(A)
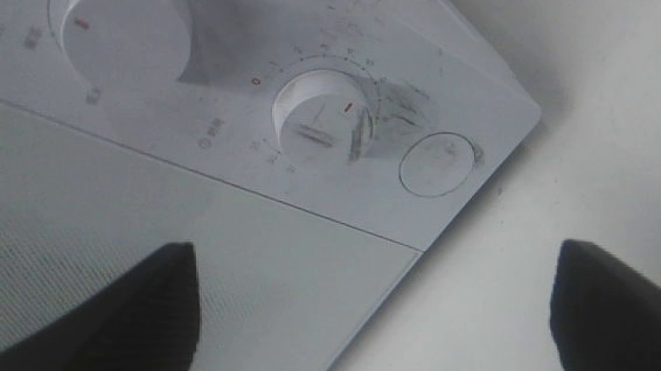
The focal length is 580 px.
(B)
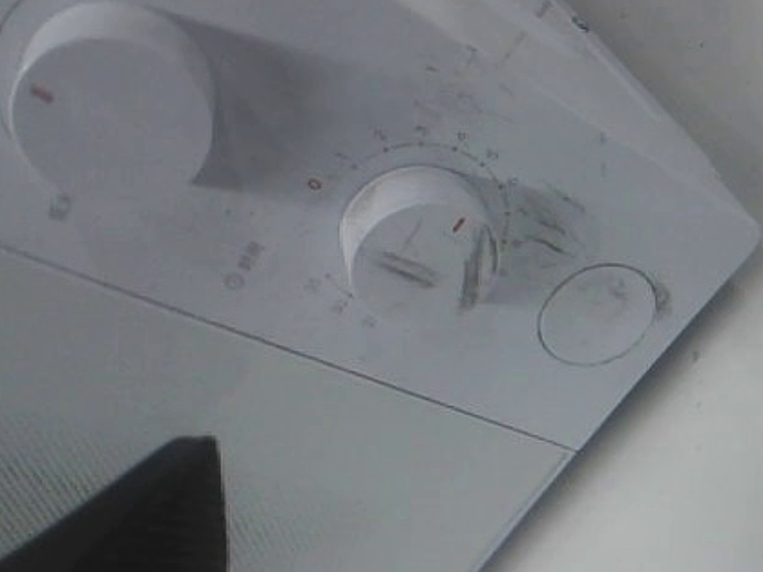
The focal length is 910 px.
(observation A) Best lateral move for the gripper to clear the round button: left.
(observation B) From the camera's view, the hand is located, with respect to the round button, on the left.
